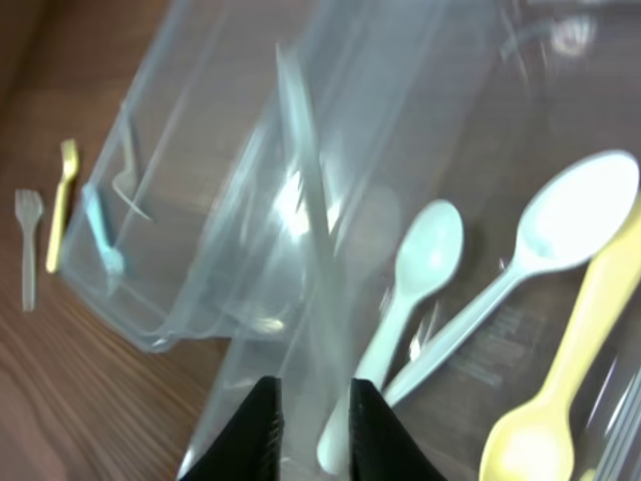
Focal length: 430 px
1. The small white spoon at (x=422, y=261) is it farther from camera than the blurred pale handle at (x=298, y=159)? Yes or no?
no
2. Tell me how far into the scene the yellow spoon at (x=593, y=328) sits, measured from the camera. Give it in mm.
188 millimeters
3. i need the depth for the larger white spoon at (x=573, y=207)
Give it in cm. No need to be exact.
20 centimeters
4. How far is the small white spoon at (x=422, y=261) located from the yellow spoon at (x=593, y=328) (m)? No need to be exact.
0.09 meters
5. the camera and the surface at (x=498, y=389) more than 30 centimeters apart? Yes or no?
no
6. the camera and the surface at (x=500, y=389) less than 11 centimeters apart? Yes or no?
no
